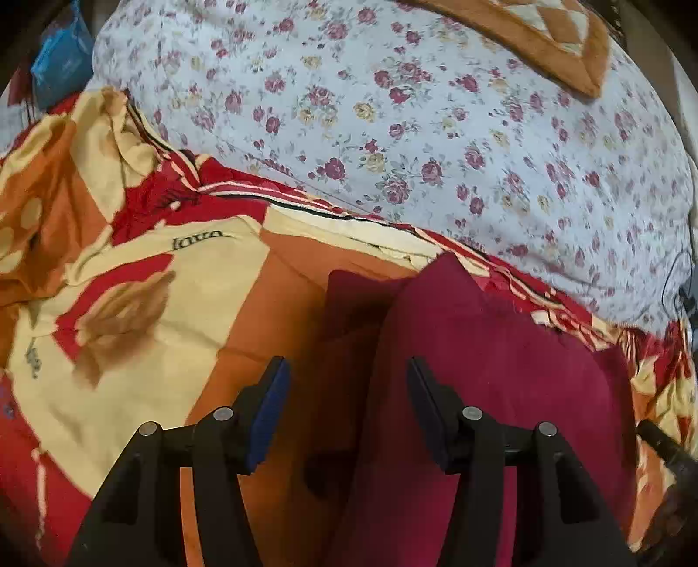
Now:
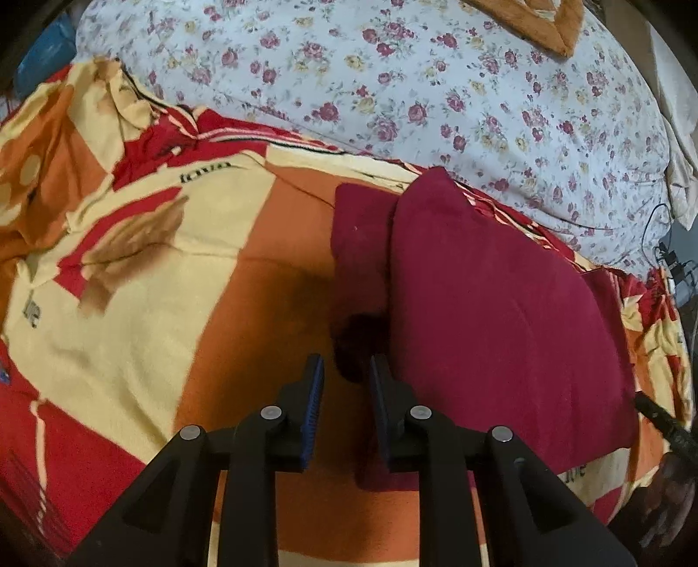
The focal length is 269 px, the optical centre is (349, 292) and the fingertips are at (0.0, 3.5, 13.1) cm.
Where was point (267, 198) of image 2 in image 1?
[257, 277]
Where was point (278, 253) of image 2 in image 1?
[260, 348]
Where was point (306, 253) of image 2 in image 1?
[289, 353]
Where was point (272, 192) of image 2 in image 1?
[263, 269]
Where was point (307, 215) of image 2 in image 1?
[297, 304]
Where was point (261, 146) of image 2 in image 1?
[260, 207]
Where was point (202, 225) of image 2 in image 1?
[187, 309]
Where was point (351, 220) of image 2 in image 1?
[342, 314]
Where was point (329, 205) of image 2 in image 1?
[322, 290]
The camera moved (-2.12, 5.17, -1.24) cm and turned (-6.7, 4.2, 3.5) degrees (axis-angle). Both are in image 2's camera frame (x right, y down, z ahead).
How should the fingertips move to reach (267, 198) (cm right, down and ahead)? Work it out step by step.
Same point in image 1: (257, 277)
Lens distortion: too large to triangulate
Depth by eye ~ 21.4 cm
Right of the camera ~ -7.1 cm
Down from the camera ~ -8.1 cm
Offset = (right, down, depth) - fingertips = (-7.1, -8.1, 21.4) - (0.0, 3.5, 13.1) = (-7.1, -11.6, 8.3) cm
Between the fingers? no
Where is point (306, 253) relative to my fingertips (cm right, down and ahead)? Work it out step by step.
Same point in image 1: (289, 353)
Lens distortion: small
With the camera's turn undone = (289, 353) rotated by (6.7, -4.2, -3.5) degrees = (272, 326)
Shift in y = 326 - 253 = 73 px
Pixels from centre = 326 - 292 = 34 px
Depth = (focal length * move down - pixels from centre * move ahead) / shift = (269 * 5.17 - 34 * (-1.24)) / 73 = (1390.73 - (-42.16)) / 73 = 1432.89 / 73 = 19.6 cm
Right of the camera = (x - centre x) * depth / focal length = (306 - 349) * 19.6 / 269 = -3.1 cm
Down from the camera = (y - centre y) * depth / focal length = (253 - 292) * 19.6 / 269 = -2.8 cm
Offset = (right, down, depth) - fingertips = (-3.1, -2.8, 19.6) - (0.0, 3.5, 13.1) = (-3.1, -6.3, 6.5) cm
Between the fingers? no
